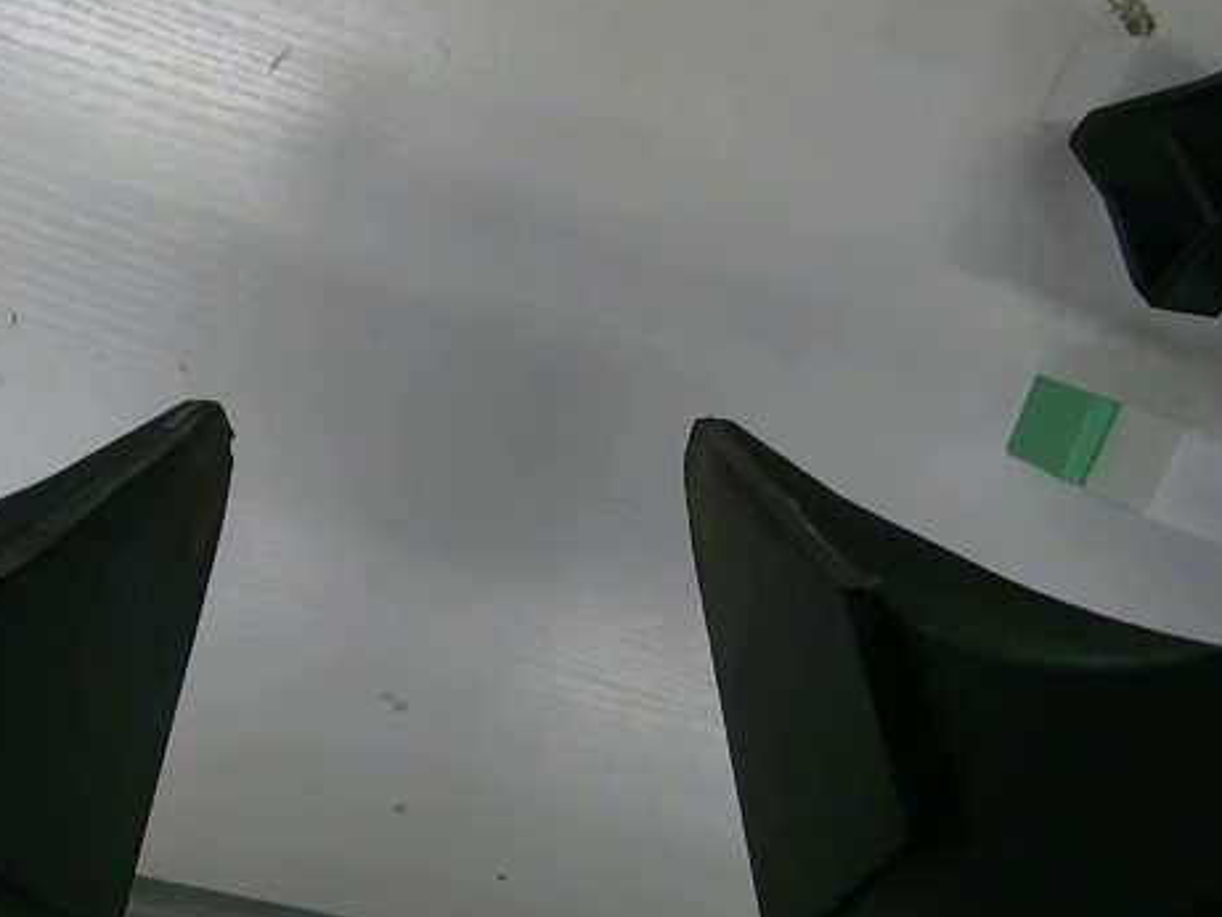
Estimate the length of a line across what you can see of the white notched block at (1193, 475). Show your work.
Physical span ≈ 2.8 cm
Edge pixels: (1171, 526), (1210, 439)
Apparent span = √((1210 - 1171)² + (526 - 439)²) = 95 px
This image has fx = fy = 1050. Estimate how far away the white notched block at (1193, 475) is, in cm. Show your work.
Distance = focal length × physical span / apparent span = 1050 × 2.8 / 95 = 30.9 cm
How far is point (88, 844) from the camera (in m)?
0.101
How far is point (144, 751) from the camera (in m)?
0.118
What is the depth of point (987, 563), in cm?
37.2
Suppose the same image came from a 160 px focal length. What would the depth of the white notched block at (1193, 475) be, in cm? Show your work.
Distance = focal length × physical span / apparent span = 160 × 2.8 / 95 = 4.7 cm
